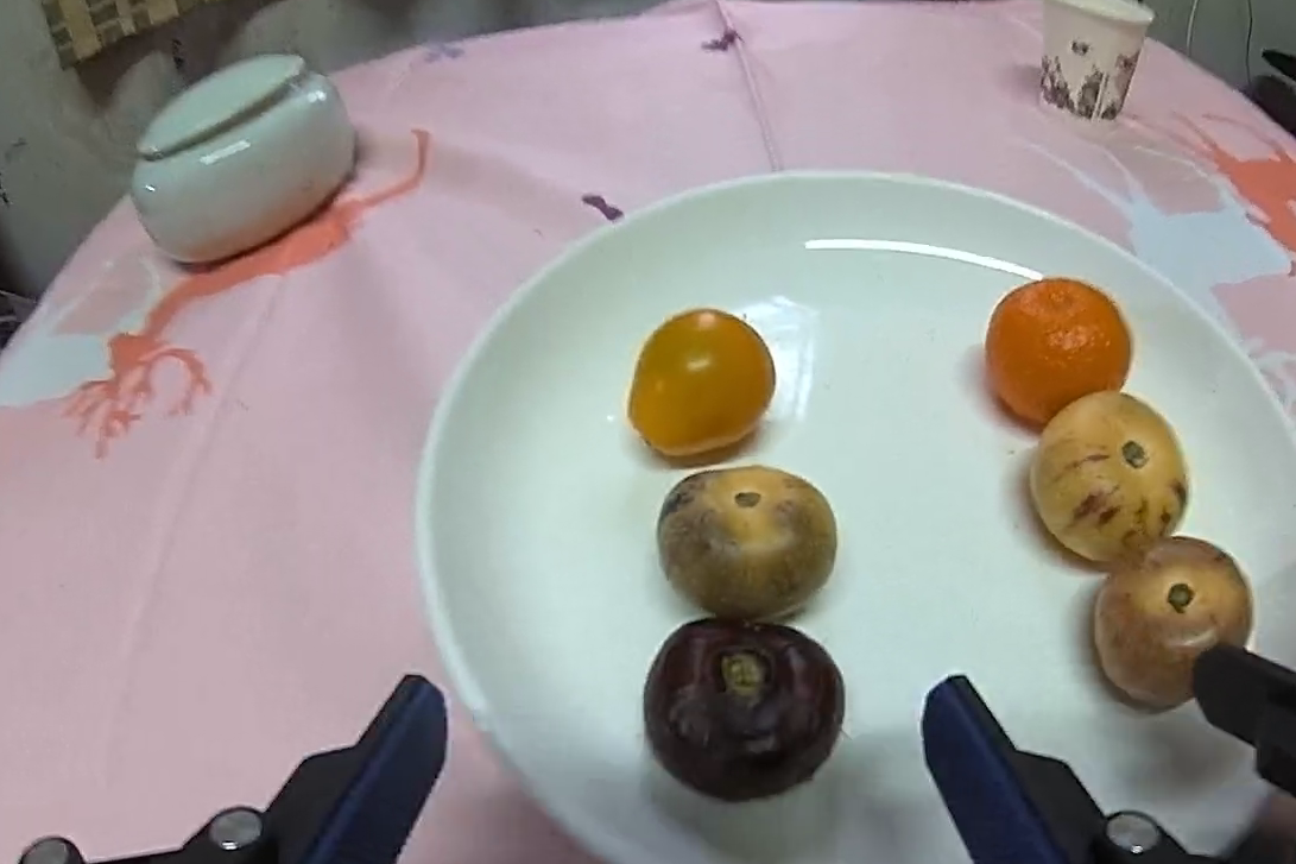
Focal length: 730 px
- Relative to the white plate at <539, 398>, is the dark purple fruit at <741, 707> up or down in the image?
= down
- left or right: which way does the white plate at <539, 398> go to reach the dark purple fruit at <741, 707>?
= right
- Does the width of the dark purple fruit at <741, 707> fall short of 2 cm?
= No.
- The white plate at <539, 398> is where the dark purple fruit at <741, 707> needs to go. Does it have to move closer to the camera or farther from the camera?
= farther
